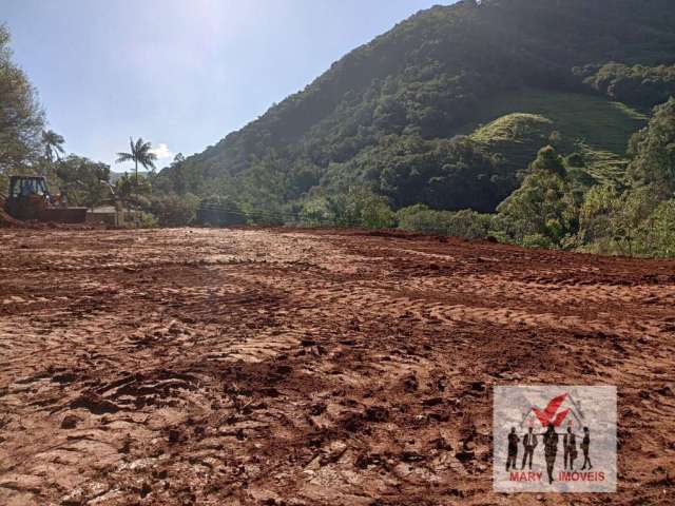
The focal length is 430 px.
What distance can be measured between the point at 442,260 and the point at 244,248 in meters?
5.05

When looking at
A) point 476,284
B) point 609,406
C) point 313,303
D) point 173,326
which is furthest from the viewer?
point 476,284

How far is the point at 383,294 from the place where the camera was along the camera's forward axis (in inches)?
242

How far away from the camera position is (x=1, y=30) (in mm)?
25031

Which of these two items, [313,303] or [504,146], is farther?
[504,146]

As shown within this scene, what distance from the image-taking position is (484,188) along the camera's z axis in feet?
198

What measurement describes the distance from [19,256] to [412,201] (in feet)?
185

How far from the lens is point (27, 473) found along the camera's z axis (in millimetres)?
2096

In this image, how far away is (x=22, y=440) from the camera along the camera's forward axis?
2391 mm

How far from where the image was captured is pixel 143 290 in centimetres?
609

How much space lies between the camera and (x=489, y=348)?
393 cm

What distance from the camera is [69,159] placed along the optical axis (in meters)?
56.6

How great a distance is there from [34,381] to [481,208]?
199 ft

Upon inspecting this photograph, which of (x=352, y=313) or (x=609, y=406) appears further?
(x=352, y=313)

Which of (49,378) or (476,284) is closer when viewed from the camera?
(49,378)

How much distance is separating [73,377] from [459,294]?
15.8 ft

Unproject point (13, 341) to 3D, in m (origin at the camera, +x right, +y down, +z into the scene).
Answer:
(-2.97, 0.81, 3.92)

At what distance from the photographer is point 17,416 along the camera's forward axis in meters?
2.63

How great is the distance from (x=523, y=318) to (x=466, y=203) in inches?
2273

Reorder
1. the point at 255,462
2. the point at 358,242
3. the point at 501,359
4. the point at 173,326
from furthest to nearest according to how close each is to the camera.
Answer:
the point at 358,242 > the point at 173,326 > the point at 501,359 > the point at 255,462

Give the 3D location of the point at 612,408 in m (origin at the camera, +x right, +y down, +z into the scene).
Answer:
(1.81, 1.02, 2.82)

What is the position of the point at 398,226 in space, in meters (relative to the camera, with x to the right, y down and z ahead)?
(5.47, -2.42, 38.66)

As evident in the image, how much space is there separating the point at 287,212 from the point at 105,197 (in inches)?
930
